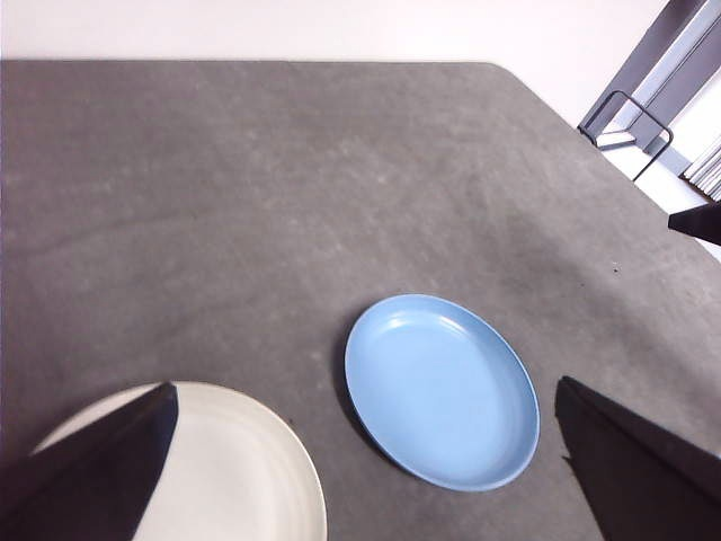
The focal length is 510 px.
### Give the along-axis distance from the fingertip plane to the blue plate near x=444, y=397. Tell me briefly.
12.3 inches in the pointing direction.

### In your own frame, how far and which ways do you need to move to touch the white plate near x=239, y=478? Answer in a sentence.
You'd move 3.8 inches to the left, 8.2 inches down and 7.8 inches forward.

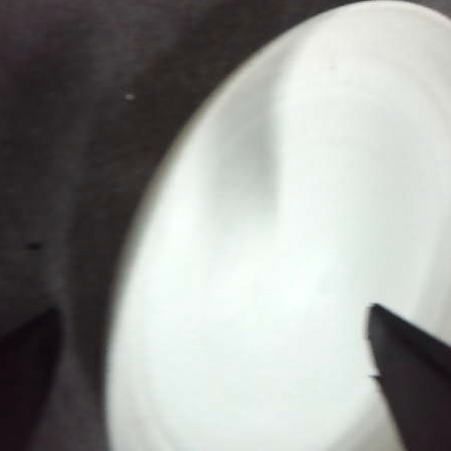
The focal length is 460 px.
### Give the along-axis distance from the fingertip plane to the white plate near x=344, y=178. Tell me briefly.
2.5 inches in the pointing direction.

